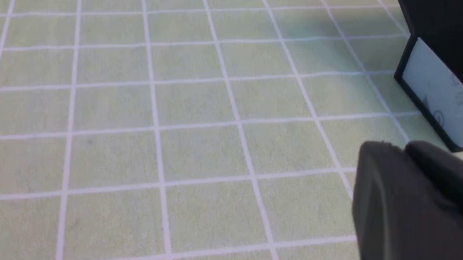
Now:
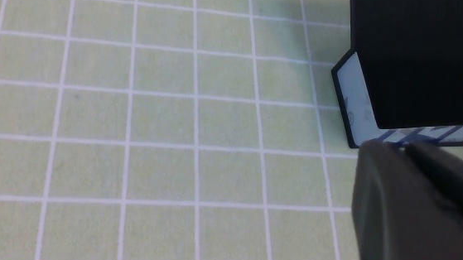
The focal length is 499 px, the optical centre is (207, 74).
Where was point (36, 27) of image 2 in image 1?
[34, 80]
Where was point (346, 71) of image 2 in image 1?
[414, 65]
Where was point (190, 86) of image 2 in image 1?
[228, 113]
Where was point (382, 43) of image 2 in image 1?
[446, 22]
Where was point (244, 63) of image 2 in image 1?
[288, 83]
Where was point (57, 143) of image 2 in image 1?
[69, 196]
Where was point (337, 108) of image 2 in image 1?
[417, 113]
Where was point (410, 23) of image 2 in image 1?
out of view
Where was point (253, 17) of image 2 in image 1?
[284, 41]
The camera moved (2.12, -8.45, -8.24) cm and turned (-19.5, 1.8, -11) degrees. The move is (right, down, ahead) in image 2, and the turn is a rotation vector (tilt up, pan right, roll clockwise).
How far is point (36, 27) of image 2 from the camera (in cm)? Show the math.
Match in image 1: (34, 80)
Lens distortion: small
Without the rotation = (34, 80) rotated by (19.5, -1.8, 11) degrees = (23, -135)
Disparity in y = -135 - 27 = -162 px
Pixels from centre = -135 - 74 = -209 px
Depth = (focal length * move down - pixels from centre * move ahead) / disparity = (499 * (-8.45) - (-209) * (-8.24)) / (-162) = (-4216.55 - 1722.16) / (-162) = -5938.71 / (-162) = 36.7 cm
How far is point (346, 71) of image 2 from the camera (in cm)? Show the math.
Match in image 1: (414, 65)
Lens distortion: small
Without the rotation = (414, 65) rotated by (19.5, -1.8, 11) degrees = (421, -69)
Disparity in y = -69 - 71 = -140 px
Pixels from centre = -69 - 74 = -143 px
Depth = (focal length * move down - pixels from centre * move ahead) / disparity = (499 * (-8.45) - (-143) * (-8.24)) / (-140) = (-4216.55 - 1178.32) / (-140) = -5394.87 / (-140) = 38.5 cm
